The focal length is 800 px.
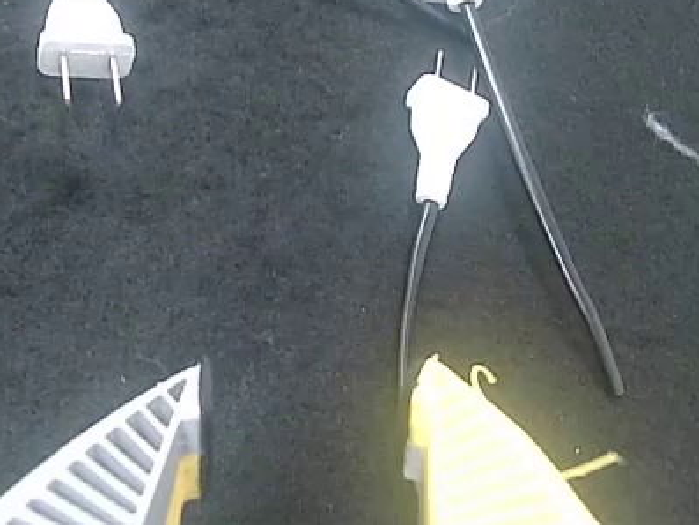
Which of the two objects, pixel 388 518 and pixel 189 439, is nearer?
pixel 189 439

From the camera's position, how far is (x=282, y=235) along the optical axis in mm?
209

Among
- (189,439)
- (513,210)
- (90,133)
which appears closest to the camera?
(189,439)

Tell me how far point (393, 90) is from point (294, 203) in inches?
2.13

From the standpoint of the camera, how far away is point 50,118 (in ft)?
0.644

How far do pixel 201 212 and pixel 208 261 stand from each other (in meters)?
0.014

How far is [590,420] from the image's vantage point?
22.5cm

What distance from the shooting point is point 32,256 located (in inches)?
7.14

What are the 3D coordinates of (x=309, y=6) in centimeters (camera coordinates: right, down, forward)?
(-1.2, -7.8, 24.5)

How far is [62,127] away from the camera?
0.197 meters

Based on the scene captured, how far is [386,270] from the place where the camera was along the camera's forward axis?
0.714 feet

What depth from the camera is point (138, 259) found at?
0.627ft

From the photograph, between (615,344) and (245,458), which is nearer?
(245,458)

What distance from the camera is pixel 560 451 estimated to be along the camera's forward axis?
217 millimetres

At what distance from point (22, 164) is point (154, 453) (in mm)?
109

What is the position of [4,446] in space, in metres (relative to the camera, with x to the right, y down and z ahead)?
(-0.073, 0.039, 0.163)

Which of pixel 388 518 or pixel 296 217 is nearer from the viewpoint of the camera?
pixel 388 518

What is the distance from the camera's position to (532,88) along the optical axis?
0.886ft

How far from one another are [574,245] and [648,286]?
0.088 ft

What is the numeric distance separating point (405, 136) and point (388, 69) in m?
0.024

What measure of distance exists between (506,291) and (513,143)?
45 millimetres

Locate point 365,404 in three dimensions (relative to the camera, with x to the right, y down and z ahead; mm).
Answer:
(4, 35, 200)

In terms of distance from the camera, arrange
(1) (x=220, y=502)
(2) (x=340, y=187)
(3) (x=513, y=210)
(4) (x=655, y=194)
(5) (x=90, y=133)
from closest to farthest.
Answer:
(1) (x=220, y=502) < (5) (x=90, y=133) < (2) (x=340, y=187) < (3) (x=513, y=210) < (4) (x=655, y=194)
